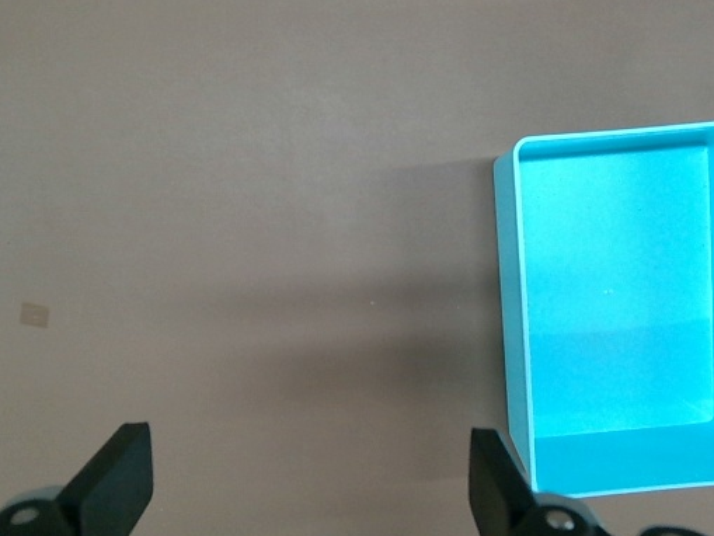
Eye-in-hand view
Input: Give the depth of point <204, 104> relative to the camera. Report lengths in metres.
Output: Close to 0.541 metres.
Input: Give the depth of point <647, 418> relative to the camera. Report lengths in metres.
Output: Close to 0.582 metres.
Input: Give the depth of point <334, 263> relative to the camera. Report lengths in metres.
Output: Close to 0.562 metres.
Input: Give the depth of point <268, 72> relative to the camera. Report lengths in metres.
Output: Close to 0.538 metres.
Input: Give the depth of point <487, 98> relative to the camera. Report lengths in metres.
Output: Close to 0.544 metres.
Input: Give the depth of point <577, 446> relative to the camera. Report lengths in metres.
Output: Close to 0.561 metres.
